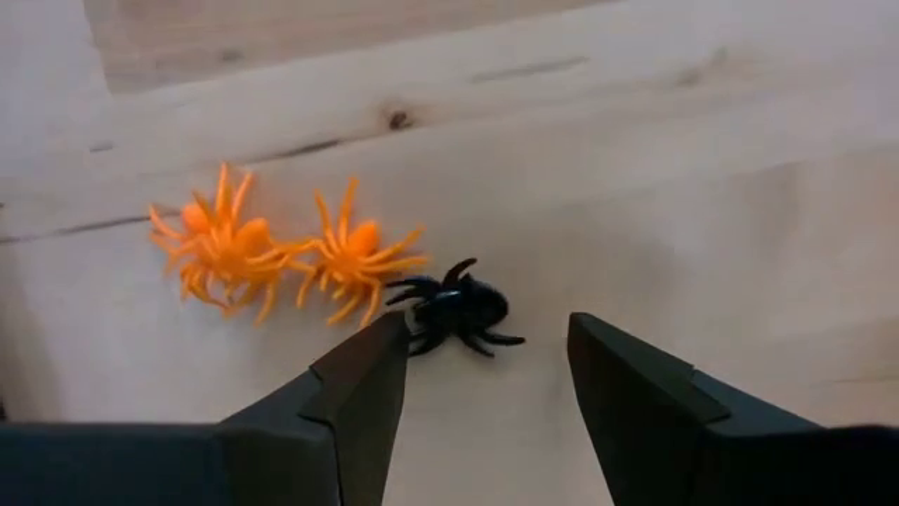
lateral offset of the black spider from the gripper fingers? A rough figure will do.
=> 8 millimetres to the left
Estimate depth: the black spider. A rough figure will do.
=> 107 millimetres
